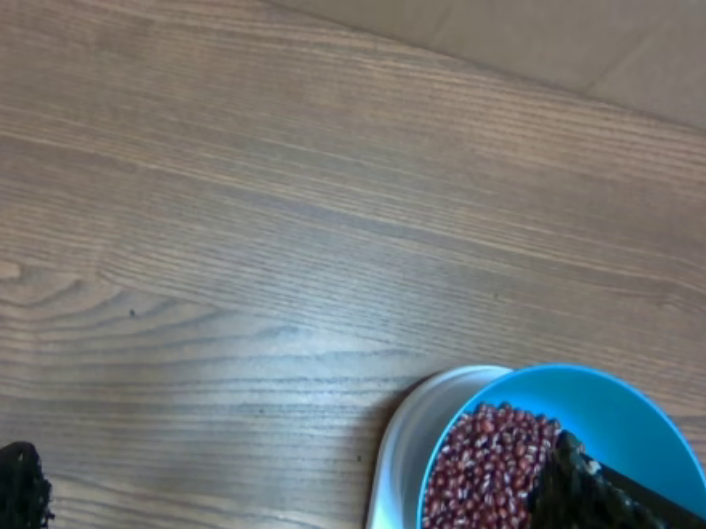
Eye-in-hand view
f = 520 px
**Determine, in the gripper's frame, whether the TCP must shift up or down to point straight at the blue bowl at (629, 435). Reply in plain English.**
For pointing at the blue bowl at (629, 435), the required vertical shift in the end effector's frame is down.

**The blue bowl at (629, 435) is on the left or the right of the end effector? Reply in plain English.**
Relative to the gripper, the blue bowl at (629, 435) is on the right.

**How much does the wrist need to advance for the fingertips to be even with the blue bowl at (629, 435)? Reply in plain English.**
The axial distance from the jaws to the blue bowl at (629, 435) is 16.2 cm.

